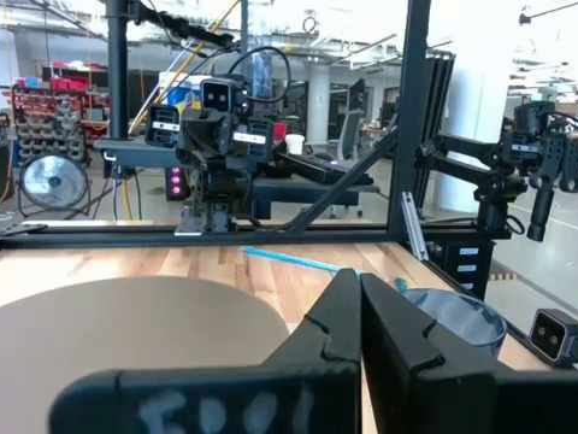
Tell me how much more distant the point at (x=304, y=54) is than the point at (x=105, y=276).
[A] 3039 mm [B] 8403 mm [C] 5053 mm
[A]

the depth at the point at (x=7, y=338)?
[A] 852 mm [B] 390 mm
[B]

Let me check the distance from the point at (x=7, y=338) to the point at (x=64, y=297).
[A] 126 mm [B] 81 mm [C] 195 mm [D] 302 mm
[B]

How do the point at (x=469, y=65) and the point at (x=64, y=297) compare, which is closer to the camera?
[A] the point at (x=64, y=297) [B] the point at (x=469, y=65)
[A]

Which of these two is further from the camera: the point at (x=377, y=78), the point at (x=200, y=334)?
[A] the point at (x=200, y=334) [B] the point at (x=377, y=78)
[B]

Please determine how far apart the point at (x=377, y=78) and the point at (x=469, y=65) are.
[A] 1265 mm [B] 818 mm
[B]

Let me check the distance from the point at (x=105, y=276) to the point at (x=200, y=334).
[A] 376 mm [B] 184 mm [C] 90 mm
[B]

